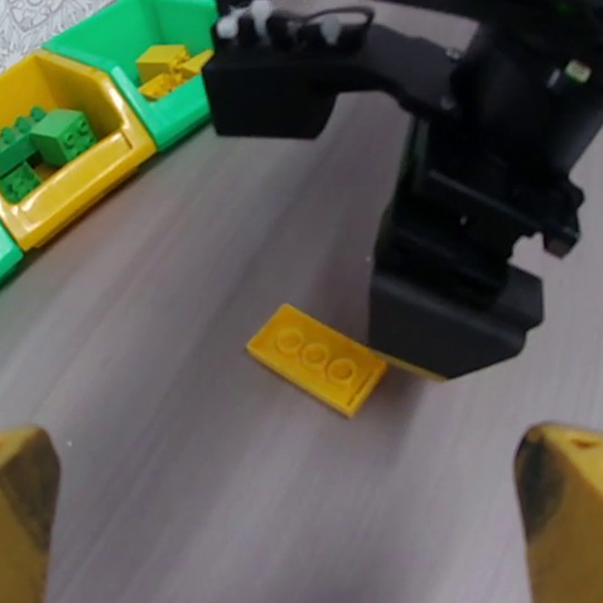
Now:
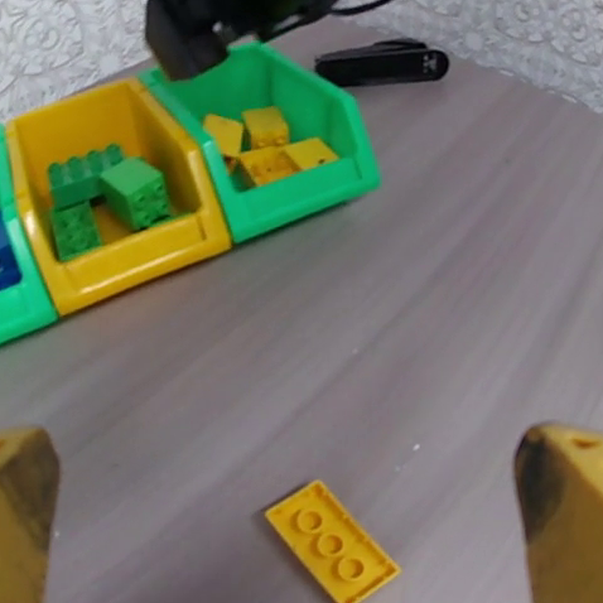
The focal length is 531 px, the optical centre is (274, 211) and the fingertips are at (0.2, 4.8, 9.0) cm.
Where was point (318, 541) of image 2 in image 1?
[303, 356]
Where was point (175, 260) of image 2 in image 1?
[112, 173]
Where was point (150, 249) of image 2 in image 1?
[88, 170]
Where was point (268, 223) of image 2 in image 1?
[183, 121]
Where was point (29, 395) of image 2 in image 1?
[15, 333]
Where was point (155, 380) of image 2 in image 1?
[122, 278]
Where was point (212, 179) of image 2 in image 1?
[126, 97]
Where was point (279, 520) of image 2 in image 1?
[262, 348]
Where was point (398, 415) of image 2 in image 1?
[343, 235]
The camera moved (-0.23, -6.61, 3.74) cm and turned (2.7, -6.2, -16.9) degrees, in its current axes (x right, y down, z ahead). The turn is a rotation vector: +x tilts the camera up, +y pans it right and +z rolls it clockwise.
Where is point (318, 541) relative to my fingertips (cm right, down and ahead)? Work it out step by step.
Same point in image 1: (303, 356)
Lens distortion: too large to triangulate
Estimated depth ≈ 20.6 cm
Right of the camera ≈ 2.0 cm
Down from the camera ≈ 15.2 cm
From the fingertips = (right, down, depth) - fingertips = (2.0, 15.2, 20.6) - (0.2, 4.8, 9.0) = (1.8, 10.4, 11.6) cm
Between the fingers? no
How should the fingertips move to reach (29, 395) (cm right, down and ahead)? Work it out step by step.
Same point in image 1: (15, 333)
Lens distortion: too large to triangulate
Estimated depth ≈ 28.0 cm
Right of the camera ≈ -14.9 cm
Down from the camera ≈ 11.2 cm
From the fingertips = (right, down, depth) - fingertips = (-14.9, 11.2, 28.0) - (0.2, 4.8, 9.0) = (-15.1, 6.4, 19.0) cm
Between the fingers? no
